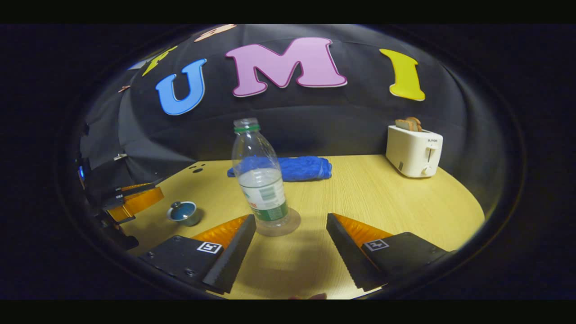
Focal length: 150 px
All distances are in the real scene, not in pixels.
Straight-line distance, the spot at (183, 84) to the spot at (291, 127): 545 mm.
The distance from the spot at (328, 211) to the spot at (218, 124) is 555 mm.
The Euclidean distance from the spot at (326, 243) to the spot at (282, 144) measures 462 mm.
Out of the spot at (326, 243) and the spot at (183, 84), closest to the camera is the spot at (326, 243).
